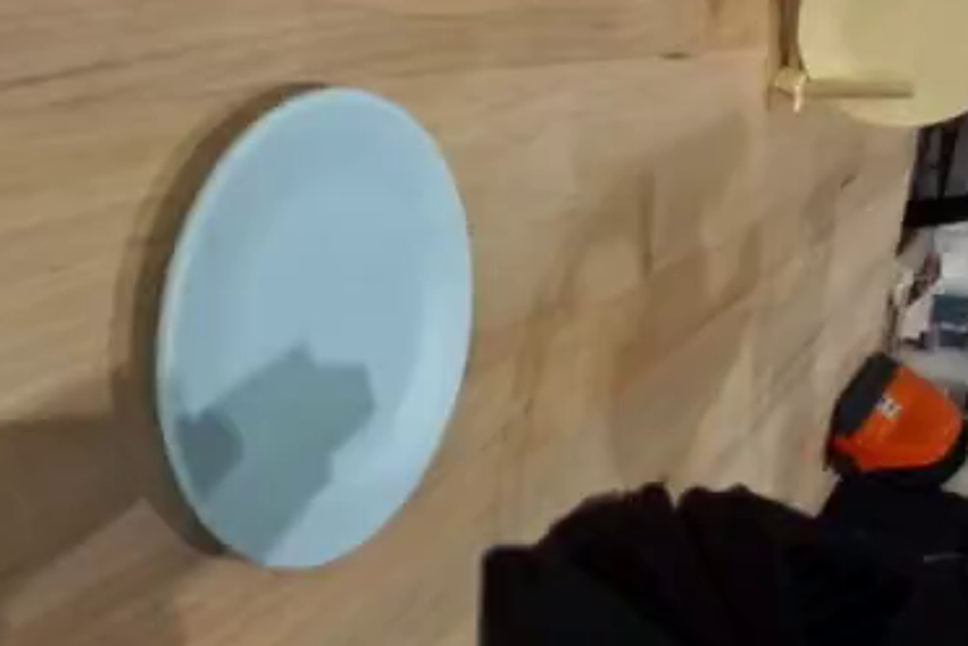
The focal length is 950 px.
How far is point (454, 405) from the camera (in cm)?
29.9
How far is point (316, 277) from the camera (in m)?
0.223
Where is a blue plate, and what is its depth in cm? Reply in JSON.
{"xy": [316, 329], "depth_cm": 22.8}
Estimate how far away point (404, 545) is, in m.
0.292
